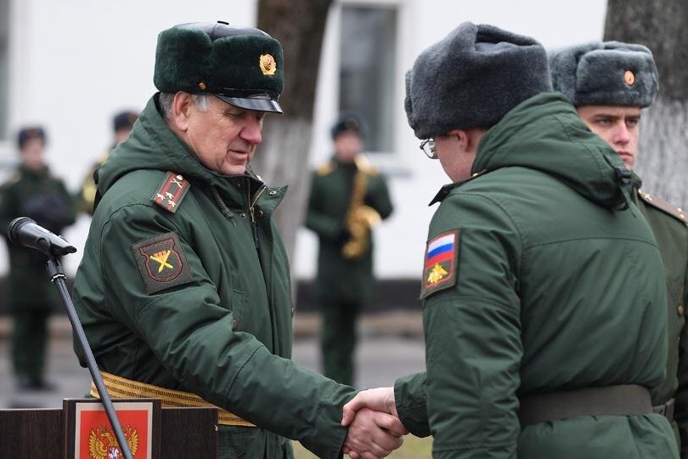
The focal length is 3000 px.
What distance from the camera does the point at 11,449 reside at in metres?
7.08

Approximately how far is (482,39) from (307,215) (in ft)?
62.1

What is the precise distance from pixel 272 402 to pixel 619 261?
1.37 meters

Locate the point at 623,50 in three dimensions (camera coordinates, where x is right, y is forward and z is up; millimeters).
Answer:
(894, 9618, 573)

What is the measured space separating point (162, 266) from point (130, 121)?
17913 mm

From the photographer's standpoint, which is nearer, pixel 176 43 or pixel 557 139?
pixel 557 139

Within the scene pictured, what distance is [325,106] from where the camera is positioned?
34931 millimetres

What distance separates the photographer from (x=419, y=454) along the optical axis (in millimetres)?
21198

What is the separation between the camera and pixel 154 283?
317 inches

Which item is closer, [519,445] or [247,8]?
[519,445]

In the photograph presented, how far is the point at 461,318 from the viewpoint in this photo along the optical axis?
672 centimetres

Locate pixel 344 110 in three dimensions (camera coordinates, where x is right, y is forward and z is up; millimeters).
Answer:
(5, 35865, 1414)

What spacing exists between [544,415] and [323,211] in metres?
19.4

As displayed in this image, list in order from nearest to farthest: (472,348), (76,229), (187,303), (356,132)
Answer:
(472,348) → (187,303) → (356,132) → (76,229)

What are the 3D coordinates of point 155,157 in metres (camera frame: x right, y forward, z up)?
(-0.53, 8.50, 0.20)

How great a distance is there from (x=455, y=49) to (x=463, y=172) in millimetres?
386

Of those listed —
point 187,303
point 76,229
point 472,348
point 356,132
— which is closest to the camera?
point 472,348

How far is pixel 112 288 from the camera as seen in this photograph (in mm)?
8237

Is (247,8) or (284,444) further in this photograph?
(247,8)

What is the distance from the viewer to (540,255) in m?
6.88

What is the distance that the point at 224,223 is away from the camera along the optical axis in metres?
8.57

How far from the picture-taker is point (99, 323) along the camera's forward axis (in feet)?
27.7

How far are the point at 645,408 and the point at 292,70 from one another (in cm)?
1215
